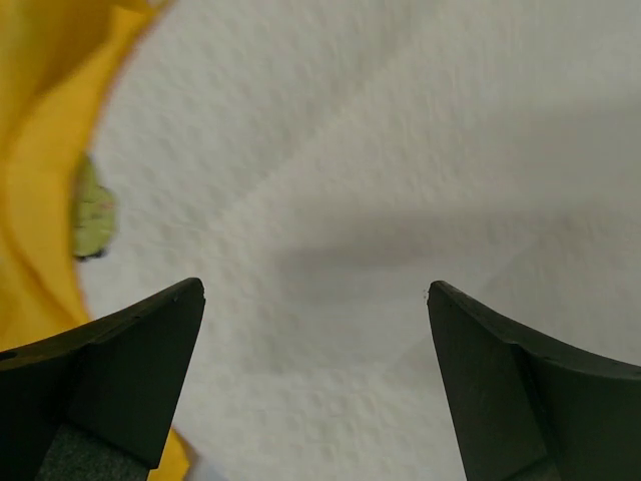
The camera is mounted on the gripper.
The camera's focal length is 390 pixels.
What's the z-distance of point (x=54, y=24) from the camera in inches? 7.9 in
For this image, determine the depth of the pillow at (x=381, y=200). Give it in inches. 7.8 in
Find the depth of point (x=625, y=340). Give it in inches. 7.8 in
